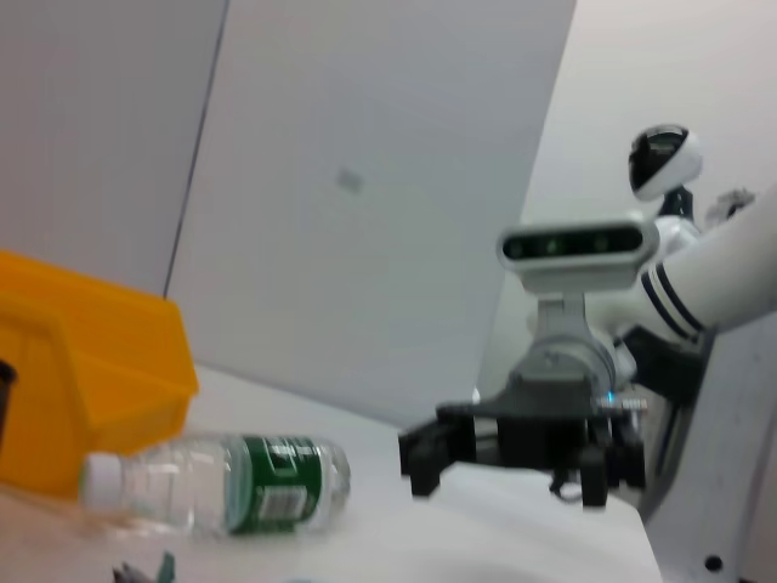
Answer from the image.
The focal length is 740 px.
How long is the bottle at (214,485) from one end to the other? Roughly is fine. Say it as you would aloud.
eighteen centimetres
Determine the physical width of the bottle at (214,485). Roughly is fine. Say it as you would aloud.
six centimetres
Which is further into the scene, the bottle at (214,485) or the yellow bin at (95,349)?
the yellow bin
